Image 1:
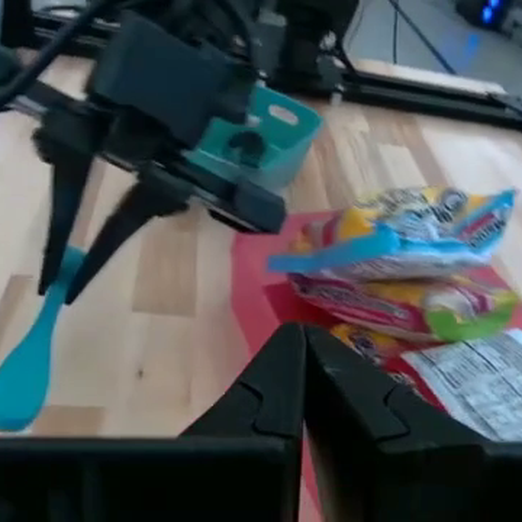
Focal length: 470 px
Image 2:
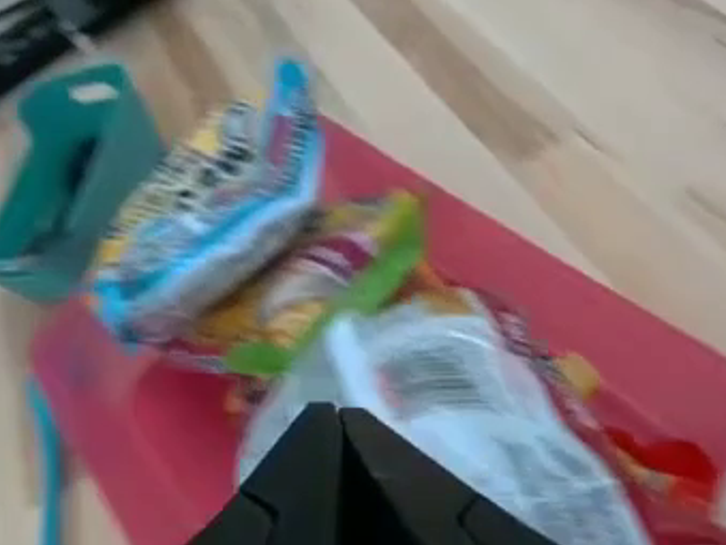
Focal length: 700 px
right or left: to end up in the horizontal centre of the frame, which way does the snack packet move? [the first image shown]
left
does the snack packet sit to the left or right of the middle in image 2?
left
